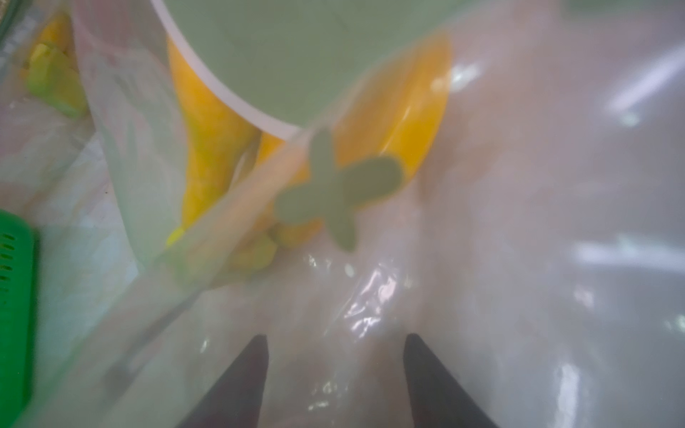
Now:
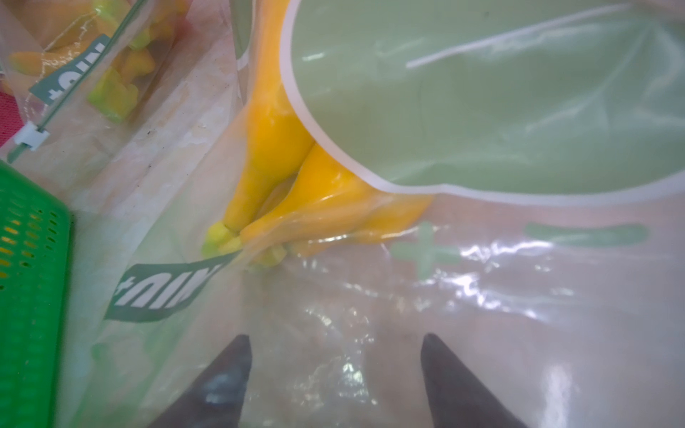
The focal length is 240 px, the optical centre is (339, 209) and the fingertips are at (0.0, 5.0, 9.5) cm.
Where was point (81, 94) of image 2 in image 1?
[17, 86]
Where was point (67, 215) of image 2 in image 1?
[29, 234]
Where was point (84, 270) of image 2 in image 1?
[52, 298]
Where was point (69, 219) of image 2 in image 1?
[32, 237]
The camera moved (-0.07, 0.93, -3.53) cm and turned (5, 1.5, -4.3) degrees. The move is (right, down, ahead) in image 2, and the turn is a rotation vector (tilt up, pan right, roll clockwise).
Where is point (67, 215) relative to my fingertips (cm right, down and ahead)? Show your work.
Same point in image 1: (29, 234)
Lens distortion: small
With the camera's turn undone = (29, 234) rotated by (-5, -1.5, 4.3) degrees = (7, 232)
Parallax in x = 7 - 67 = -60 px
Pixels from centre = 7 - 339 = -332 px
Depth = (focal length × move right - pixels from centre × move ahead) / parallax = (240 × (-0.07) - (-332) × (-3.53)) / (-60) = (-16.8 - 1171.96) / (-60) = -1188.76 / (-60) = 19.8 cm
Right of the camera = (x - centre x) × depth / focal length = (67 - 339) × 19.8 / 240 = -22.4 cm
Down from the camera = (y - centre y) × depth / focal length = (215 - 209) × 19.8 / 240 = 0.5 cm
Offset = (right, down, depth) - fingertips = (-22.4, 0.5, 19.8) - (0.0, 5.0, 9.5) = (-22.4, -4.5, 10.3) cm
Between the fingers? no
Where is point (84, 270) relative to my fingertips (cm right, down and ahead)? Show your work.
Same point in image 1: (52, 298)
Lens distortion: small
With the camera's turn undone = (52, 298) rotated by (-5, -1.5, 4.3) degrees = (19, 302)
Parallax in x = 19 - 84 = -65 px
Pixels from centre = 19 - 339 = -320 px
Depth = (focal length × move right - pixels from centre × move ahead) / parallax = (240 × (-0.07) - (-320) × (-3.53)) / (-65) = (-16.8 - 1129.6) / (-65) = -1146.4 / (-65) = 17.6 cm
Right of the camera ≈ -18.8 cm
Down from the camera ≈ 4.2 cm
Offset = (right, down, depth) - fingertips = (-18.8, 4.2, 17.6) - (0.0, 5.0, 9.5) = (-18.8, -0.8, 8.1) cm
Between the fingers? no
